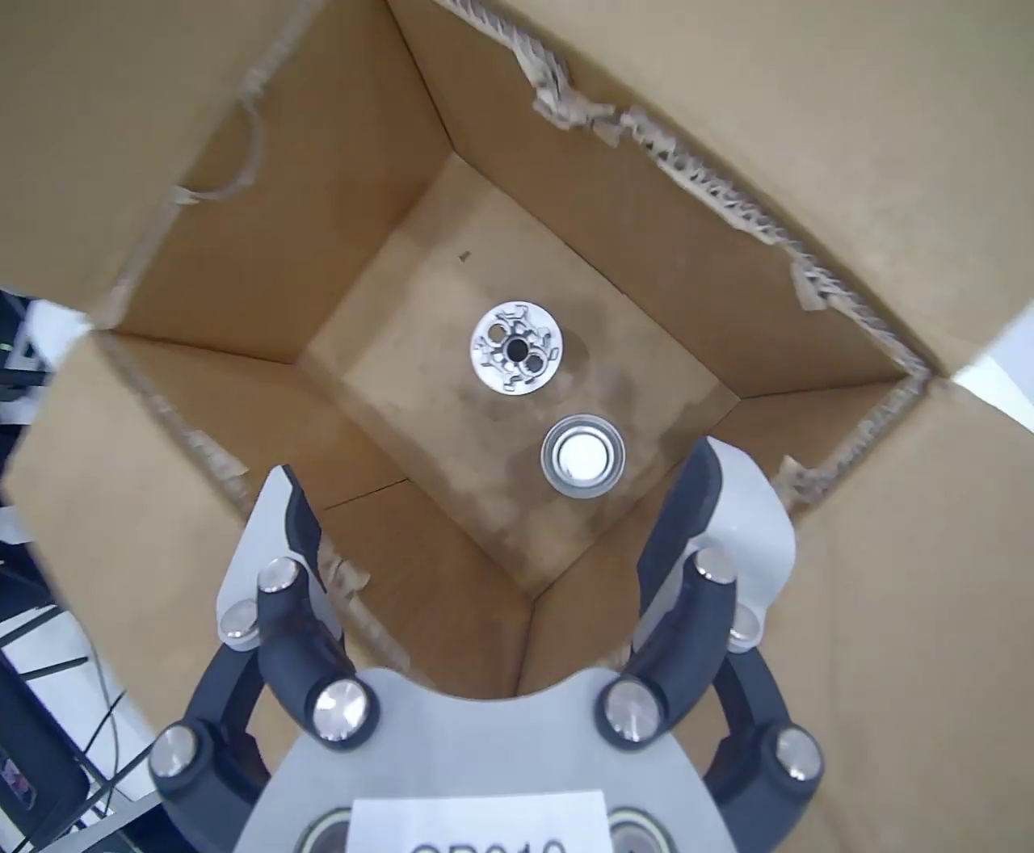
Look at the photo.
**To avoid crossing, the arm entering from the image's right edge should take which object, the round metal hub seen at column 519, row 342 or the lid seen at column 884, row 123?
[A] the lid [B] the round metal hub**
A

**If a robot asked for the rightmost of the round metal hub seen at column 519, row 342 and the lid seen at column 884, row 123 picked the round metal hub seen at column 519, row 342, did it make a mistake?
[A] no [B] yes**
B

